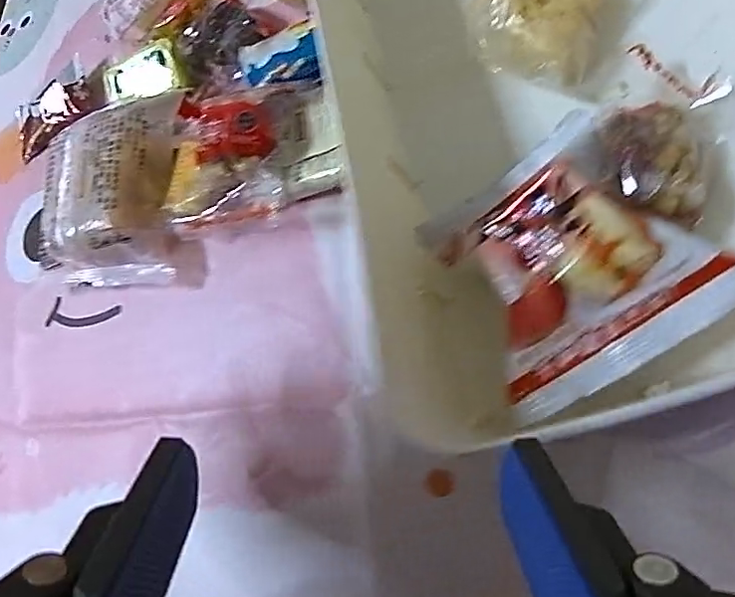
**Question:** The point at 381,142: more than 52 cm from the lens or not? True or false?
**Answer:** False.

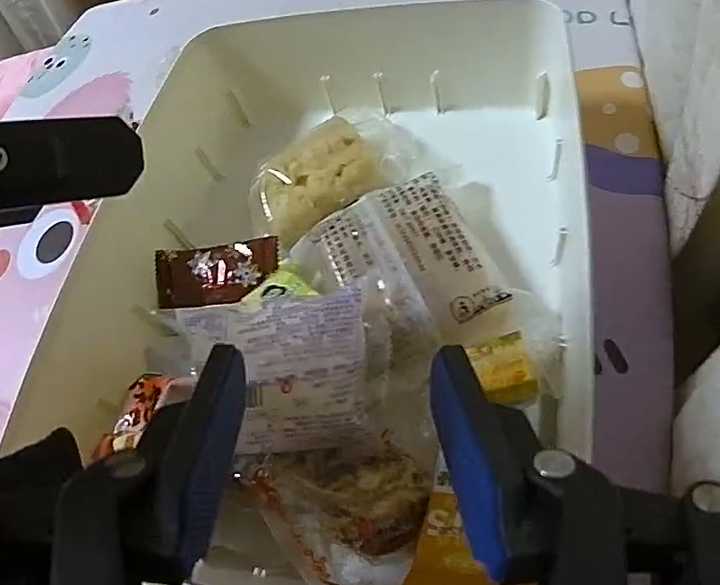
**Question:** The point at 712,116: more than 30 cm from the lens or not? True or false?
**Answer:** False.

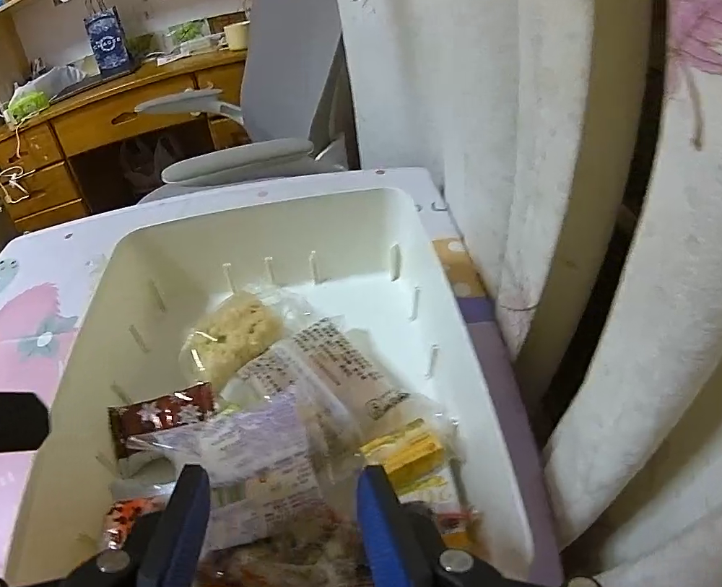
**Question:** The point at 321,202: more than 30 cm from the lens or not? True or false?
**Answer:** True.

